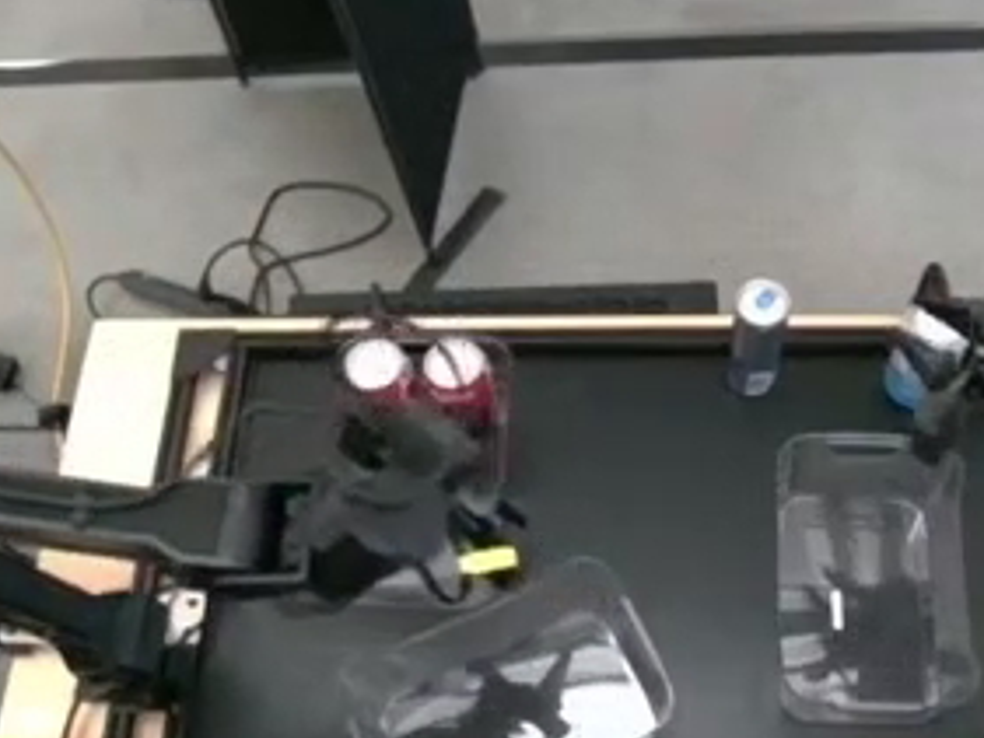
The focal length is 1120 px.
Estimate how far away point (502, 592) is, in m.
0.82
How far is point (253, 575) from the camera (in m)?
0.72
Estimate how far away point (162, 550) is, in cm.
69.8
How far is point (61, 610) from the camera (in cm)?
85.4
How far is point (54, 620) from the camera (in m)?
0.85
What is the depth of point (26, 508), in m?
0.68
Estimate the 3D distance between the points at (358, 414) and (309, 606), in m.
0.15
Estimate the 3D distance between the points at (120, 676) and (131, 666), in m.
0.02
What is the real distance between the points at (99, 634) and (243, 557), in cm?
26.0
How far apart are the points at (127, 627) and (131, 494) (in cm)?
23.1
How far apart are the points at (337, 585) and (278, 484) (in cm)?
7.8
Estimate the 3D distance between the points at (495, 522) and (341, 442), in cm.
14.6
